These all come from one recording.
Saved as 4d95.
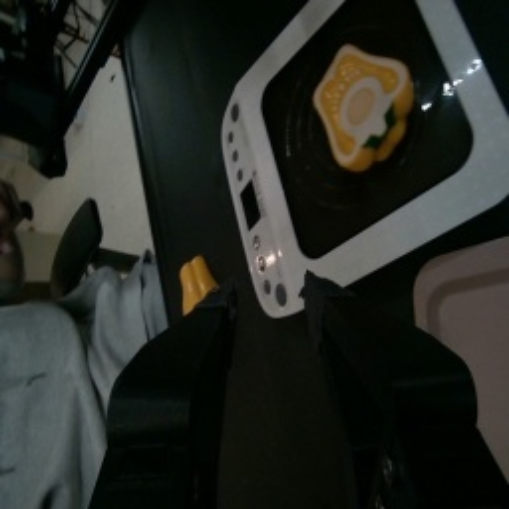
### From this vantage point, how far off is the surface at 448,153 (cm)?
about 18.5 centimeters

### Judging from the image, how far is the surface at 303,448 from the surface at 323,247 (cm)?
about 12.8 centimeters

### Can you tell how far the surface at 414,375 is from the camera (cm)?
about 7.2 centimeters

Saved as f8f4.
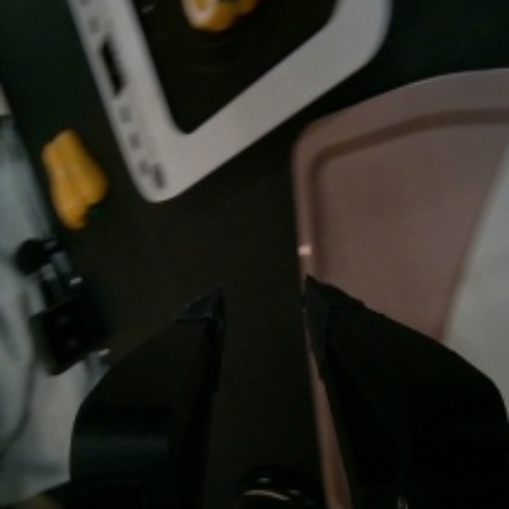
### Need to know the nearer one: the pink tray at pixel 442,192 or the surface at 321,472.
the pink tray at pixel 442,192

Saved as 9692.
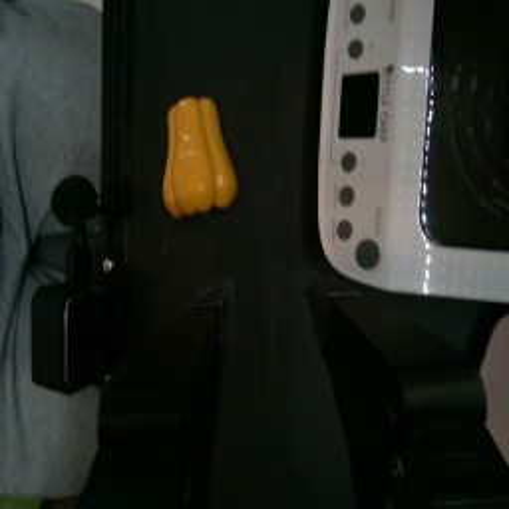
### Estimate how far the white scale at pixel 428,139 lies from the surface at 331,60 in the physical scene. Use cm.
about 6.8 centimeters

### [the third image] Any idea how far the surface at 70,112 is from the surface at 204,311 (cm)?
about 33.8 centimeters

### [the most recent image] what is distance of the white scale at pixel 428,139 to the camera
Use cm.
about 18.0 centimeters

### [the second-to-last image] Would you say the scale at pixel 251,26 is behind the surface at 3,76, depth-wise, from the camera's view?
no

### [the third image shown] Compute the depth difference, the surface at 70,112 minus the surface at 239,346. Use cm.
about 12.8 centimeters

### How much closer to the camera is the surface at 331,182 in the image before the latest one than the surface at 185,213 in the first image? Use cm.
13.9 centimeters

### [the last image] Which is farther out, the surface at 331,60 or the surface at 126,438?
the surface at 331,60

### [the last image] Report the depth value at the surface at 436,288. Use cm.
about 18.1 centimeters

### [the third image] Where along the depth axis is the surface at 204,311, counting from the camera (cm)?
about 11.0 centimeters

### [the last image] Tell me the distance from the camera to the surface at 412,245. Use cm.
about 18.1 centimeters

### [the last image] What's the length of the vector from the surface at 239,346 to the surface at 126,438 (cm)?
about 15.7 centimeters

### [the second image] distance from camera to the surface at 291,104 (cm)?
about 19.3 centimeters

